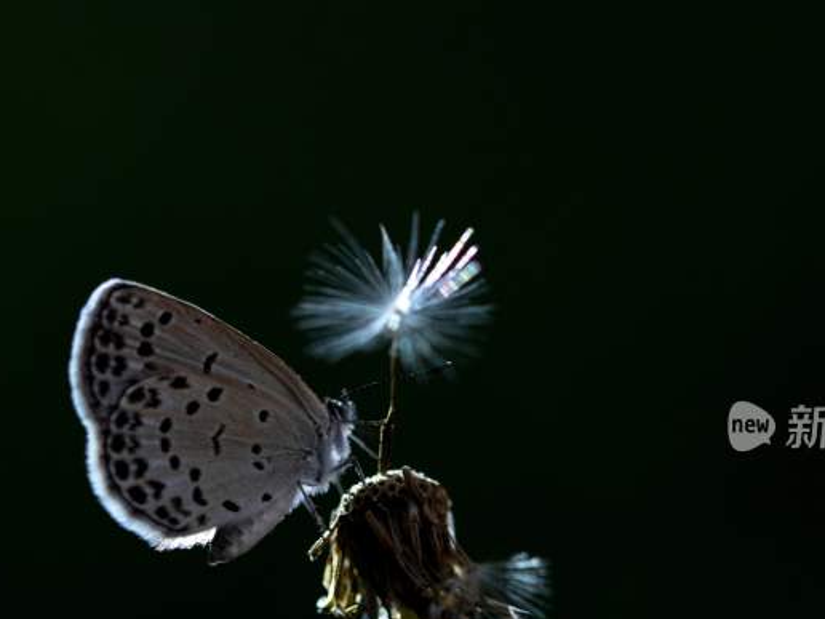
Question: How far into the scene is the butterfly, counting from the camera?
Answer: 10.6 cm, roughly.

Question: Please report the distance between the lens and the white dandelion seed at column 394, row 298.
Answer: Roughly 11.0 cm from the viewpoint.

Question: At what distance from the camera does the spot at pixel column 282, row 423 appear?
Answer: About 10.8 cm from the camera.

